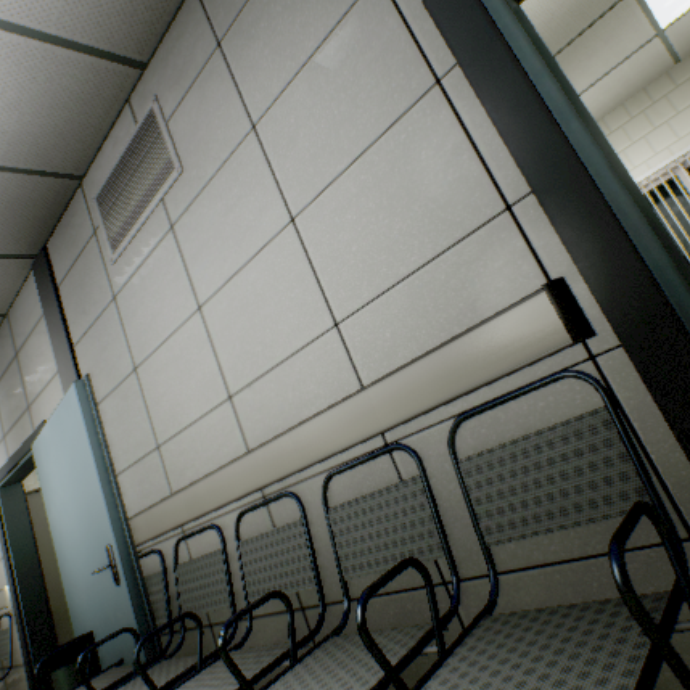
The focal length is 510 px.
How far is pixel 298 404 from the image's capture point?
2.23 m

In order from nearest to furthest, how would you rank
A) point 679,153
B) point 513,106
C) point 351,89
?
point 513,106 < point 351,89 < point 679,153

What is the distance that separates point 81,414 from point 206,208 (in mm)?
1585

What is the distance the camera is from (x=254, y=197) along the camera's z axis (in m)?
2.26

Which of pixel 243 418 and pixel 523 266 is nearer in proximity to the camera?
pixel 523 266

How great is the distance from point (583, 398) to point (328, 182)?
3.89 feet

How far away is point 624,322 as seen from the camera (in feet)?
4.28

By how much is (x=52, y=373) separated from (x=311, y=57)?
10.9ft

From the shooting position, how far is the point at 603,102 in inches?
206

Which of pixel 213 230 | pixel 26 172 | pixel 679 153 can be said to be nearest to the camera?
pixel 213 230

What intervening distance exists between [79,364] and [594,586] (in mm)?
3455

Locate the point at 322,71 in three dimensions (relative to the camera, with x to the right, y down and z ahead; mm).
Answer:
(-86, -1064, 1899)

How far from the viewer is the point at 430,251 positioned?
1.69 m

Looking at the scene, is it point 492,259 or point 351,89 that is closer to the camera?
point 492,259

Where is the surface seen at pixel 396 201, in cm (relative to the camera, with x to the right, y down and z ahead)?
(18, -51, 175)

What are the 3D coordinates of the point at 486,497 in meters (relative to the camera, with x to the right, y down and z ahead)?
(0.43, 0.45, 1.57)

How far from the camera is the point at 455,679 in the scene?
1.19 m

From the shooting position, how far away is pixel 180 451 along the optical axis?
2.92 meters

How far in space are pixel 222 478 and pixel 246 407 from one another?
0.39 metres

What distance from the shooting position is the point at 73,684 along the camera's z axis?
11.2 feet

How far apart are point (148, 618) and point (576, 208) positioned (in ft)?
9.87

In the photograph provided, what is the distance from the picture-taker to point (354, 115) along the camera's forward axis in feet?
5.98

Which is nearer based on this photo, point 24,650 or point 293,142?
point 293,142
